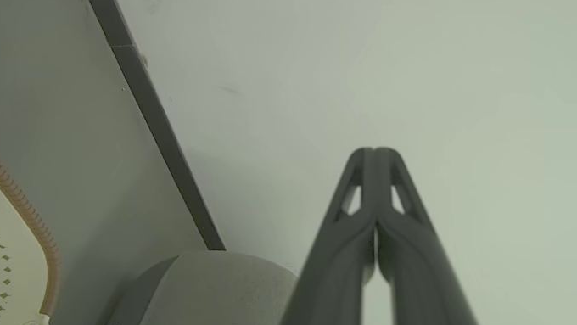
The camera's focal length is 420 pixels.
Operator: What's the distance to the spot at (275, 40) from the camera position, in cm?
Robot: 45.6
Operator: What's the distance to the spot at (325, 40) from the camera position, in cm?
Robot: 43.9
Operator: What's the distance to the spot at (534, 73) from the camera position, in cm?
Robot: 38.3
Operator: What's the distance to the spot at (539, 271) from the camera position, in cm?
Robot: 55.6
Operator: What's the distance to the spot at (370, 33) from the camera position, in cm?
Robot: 41.9
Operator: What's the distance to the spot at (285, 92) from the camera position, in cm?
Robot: 49.7
